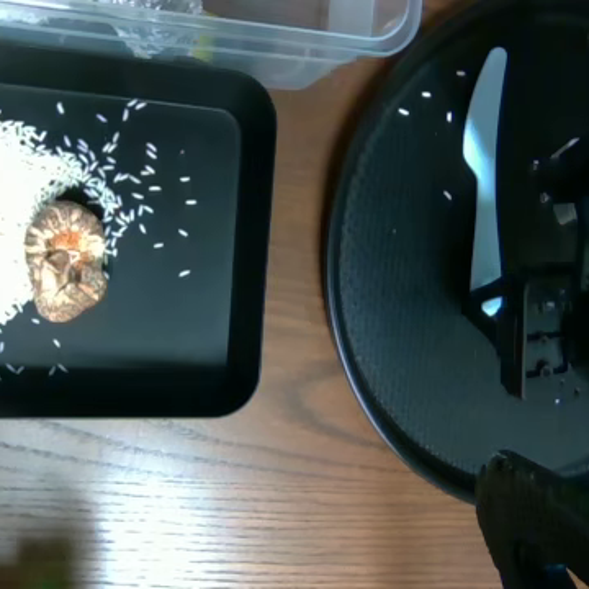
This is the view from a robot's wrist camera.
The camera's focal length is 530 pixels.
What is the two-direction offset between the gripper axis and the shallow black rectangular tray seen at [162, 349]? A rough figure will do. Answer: 41 mm left, 100 mm down
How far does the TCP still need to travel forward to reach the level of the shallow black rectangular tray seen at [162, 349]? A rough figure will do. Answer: about 205 mm
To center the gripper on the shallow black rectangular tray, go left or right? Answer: left
